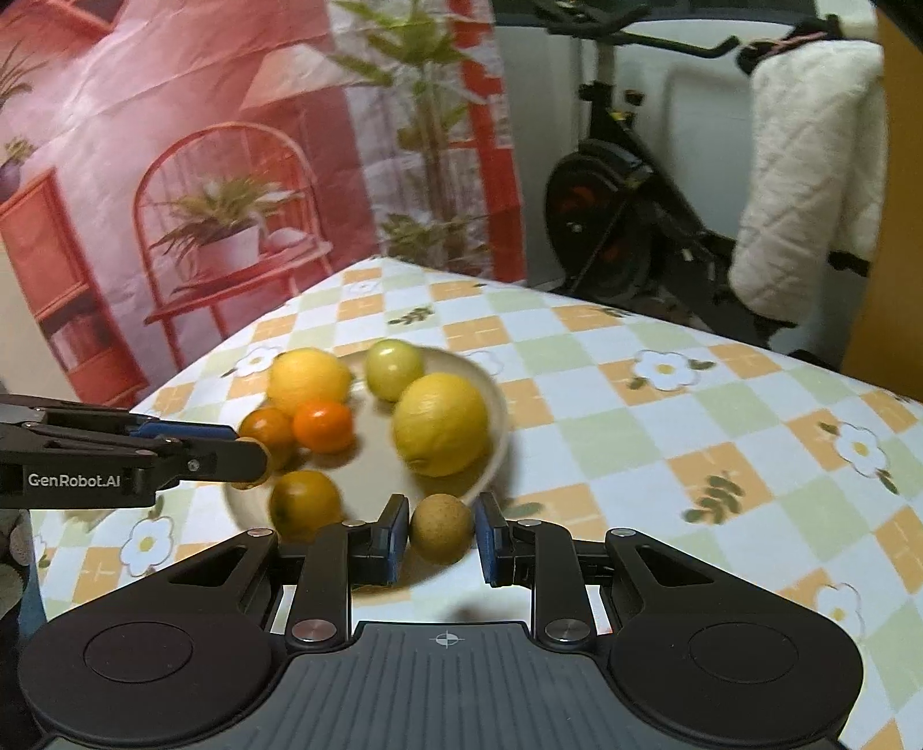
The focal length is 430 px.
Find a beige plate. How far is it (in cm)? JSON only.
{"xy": [367, 475], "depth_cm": 26.9}
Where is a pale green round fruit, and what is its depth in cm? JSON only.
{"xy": [392, 360], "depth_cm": 30.0}
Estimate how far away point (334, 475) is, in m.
0.273
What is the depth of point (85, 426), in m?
0.158
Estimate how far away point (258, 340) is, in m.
0.462
